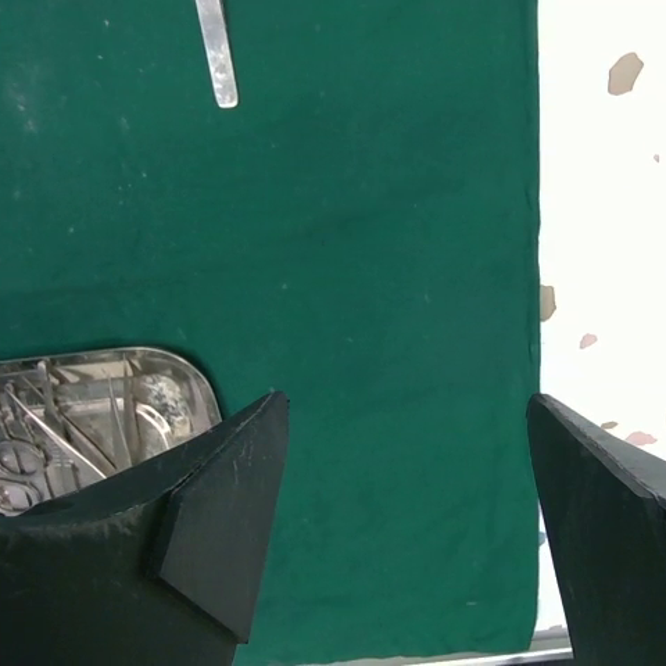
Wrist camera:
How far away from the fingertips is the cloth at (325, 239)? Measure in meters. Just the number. 0.141
